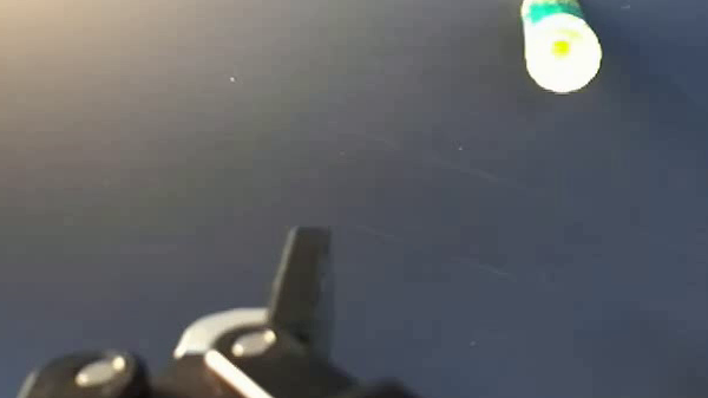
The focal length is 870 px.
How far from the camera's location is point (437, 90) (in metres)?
0.497

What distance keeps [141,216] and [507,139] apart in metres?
0.237

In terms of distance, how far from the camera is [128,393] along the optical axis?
4.20 inches

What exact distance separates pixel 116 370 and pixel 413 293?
44.8 centimetres

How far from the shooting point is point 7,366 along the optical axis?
2.054ft

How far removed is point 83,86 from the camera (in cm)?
53.2

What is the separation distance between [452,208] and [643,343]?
149 millimetres

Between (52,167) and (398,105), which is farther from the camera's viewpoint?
(52,167)

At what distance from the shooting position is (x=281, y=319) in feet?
0.419

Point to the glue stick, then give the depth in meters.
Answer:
(561,45), 0.378 meters

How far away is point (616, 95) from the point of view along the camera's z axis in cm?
48.1

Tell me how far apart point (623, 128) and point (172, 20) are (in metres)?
0.268

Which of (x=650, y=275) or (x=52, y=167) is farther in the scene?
(x=52, y=167)

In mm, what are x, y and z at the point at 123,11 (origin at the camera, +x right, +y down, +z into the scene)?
(-133, -109, 508)

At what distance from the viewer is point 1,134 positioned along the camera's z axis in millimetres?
554

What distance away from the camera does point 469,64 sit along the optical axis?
488 millimetres

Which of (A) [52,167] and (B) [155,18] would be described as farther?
(A) [52,167]

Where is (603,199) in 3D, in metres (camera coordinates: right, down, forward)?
(0.148, 0.000, 0.506)
